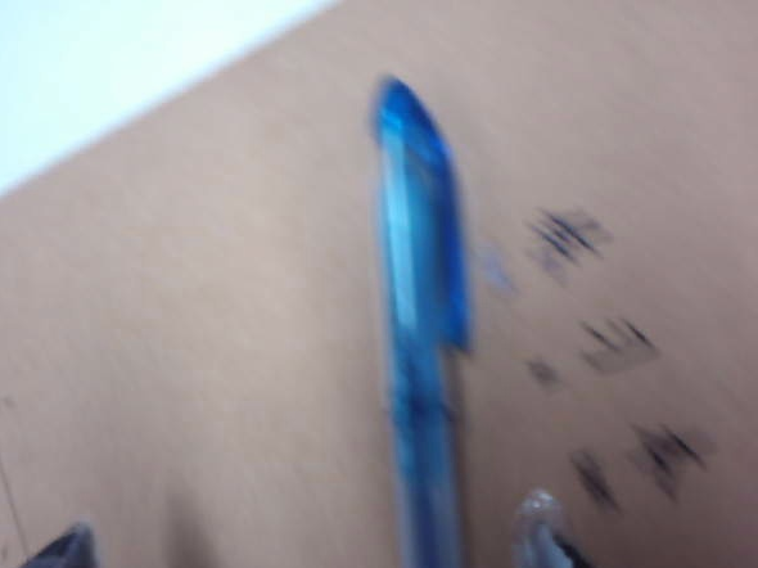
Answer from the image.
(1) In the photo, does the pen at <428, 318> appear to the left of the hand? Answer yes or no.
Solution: No
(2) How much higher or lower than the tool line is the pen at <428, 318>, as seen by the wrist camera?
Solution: On the wrist cam picture, the pen at <428, 318> is away from where the fingers aim, vertically, by 21mm up.
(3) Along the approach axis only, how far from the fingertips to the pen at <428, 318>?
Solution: Along the gripper's pointing direction, the pen at <428, 318> lies ahead of the fingertips by 34mm.
